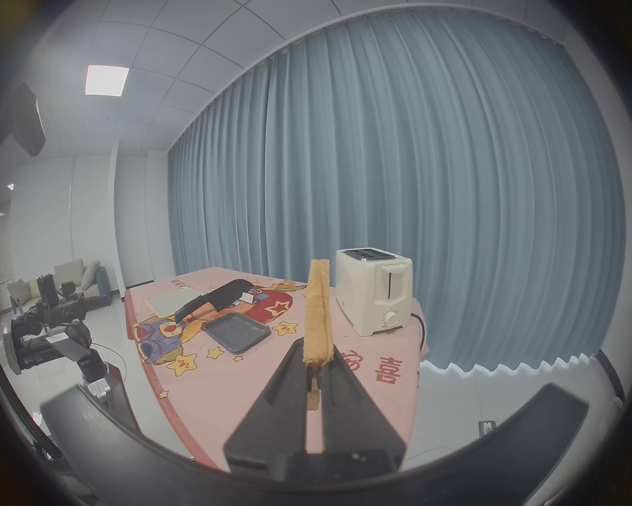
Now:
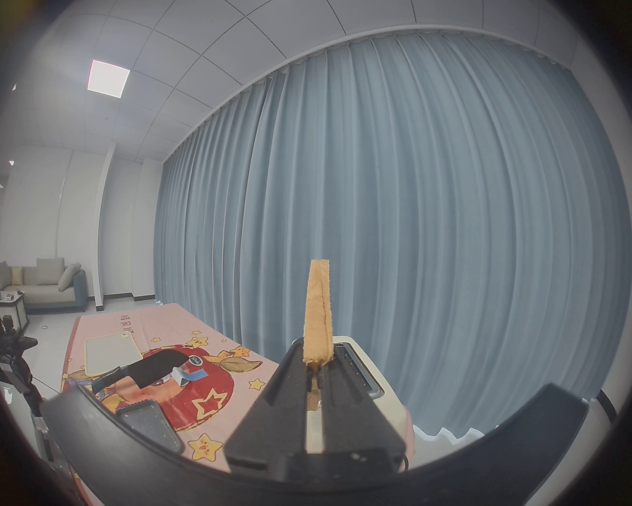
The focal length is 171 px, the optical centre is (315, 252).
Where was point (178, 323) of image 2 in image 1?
[227, 276]
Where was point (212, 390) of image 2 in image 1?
[277, 301]
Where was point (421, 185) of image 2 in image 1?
[417, 149]
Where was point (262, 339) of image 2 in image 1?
hidden
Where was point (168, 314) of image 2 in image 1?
[214, 273]
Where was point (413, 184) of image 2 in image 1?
[410, 149]
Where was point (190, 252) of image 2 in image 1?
[212, 229]
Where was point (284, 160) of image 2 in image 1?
[297, 135]
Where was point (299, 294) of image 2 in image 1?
[321, 247]
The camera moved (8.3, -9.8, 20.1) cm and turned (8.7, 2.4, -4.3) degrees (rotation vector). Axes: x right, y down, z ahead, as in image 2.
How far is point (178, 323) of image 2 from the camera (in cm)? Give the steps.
Match in image 1: (227, 276)
Lens distortion: too large to triangulate
Depth ≈ 58.4 cm
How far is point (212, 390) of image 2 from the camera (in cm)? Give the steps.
Match in image 1: (277, 301)
Lens distortion: too large to triangulate
Depth ≈ 29.4 cm
